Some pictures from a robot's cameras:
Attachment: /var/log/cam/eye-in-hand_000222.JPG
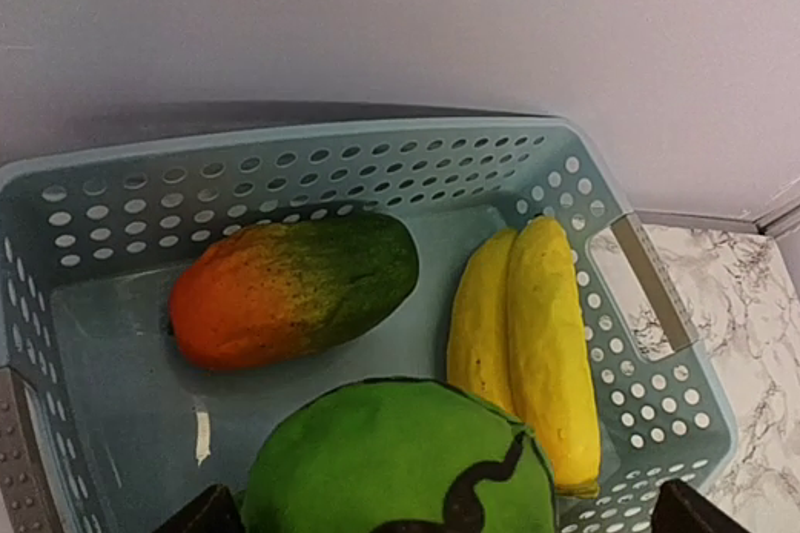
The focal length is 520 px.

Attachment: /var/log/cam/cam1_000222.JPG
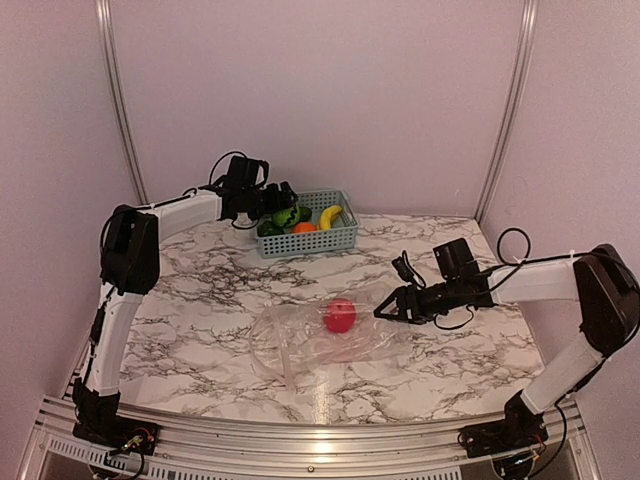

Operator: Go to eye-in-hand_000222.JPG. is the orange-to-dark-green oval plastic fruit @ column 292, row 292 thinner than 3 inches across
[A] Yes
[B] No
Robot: A
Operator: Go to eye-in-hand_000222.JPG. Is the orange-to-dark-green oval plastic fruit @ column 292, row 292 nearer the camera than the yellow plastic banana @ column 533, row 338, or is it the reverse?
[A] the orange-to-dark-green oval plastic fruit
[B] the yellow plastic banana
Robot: A
